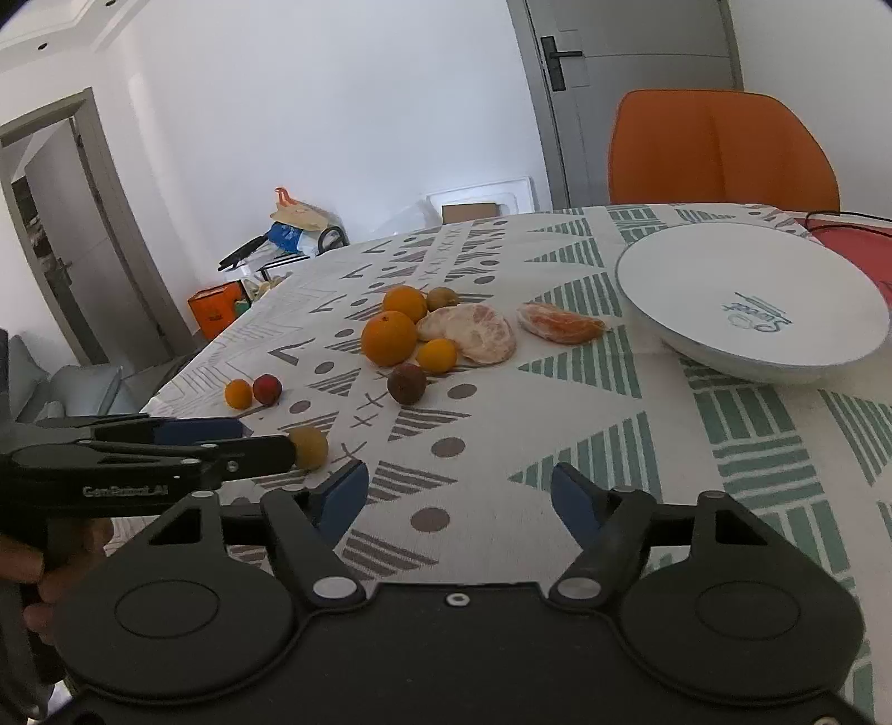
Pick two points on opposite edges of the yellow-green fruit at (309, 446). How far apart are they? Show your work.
Physical size ~ 2.7 cm
Endpoints: (304, 426), (316, 470)
Size in the image = sqrt((316 - 304)**2 + (470 - 426)**2) = 46 px
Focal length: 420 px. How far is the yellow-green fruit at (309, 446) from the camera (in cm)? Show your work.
Distance = focal length * physical size / size in the image = 420 * 2.7 / 46 = 24.7 cm
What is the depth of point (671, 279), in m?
0.28
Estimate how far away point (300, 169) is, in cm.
176.3
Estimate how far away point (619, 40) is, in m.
1.12
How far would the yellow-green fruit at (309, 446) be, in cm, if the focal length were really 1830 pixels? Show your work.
Distance = focal length * physical size / size in the image = 1830 * 2.7 / 46 = 107.4 cm
